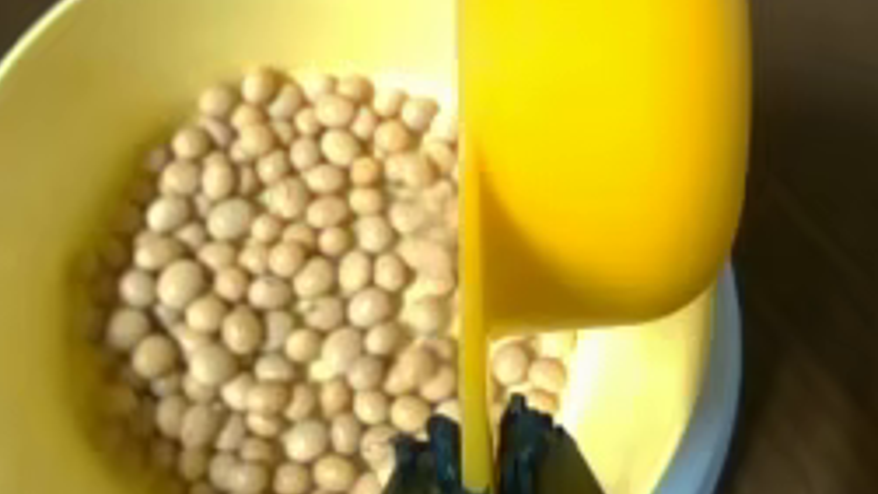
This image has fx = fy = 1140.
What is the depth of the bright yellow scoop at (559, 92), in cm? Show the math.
Physical size ≈ 2.8 cm
Edges: (459, 92), (746, 92)
Size in the image = 746 - 459 = 287 px
Depth = focal length × physical size / size in the image = 1140 × 2.8 / 287 = 11.1 cm
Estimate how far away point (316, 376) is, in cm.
19.8
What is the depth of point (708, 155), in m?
0.11
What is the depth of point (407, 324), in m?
0.20
